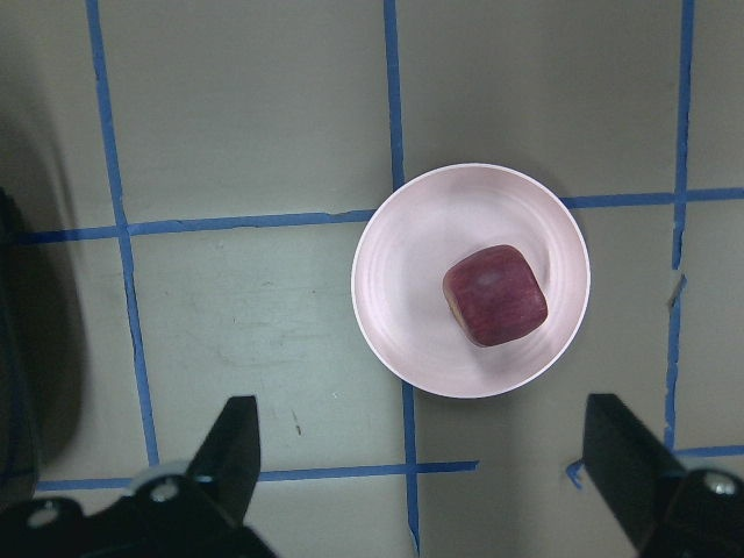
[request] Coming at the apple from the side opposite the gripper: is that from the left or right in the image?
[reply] Right.
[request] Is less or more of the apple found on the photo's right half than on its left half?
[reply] More.
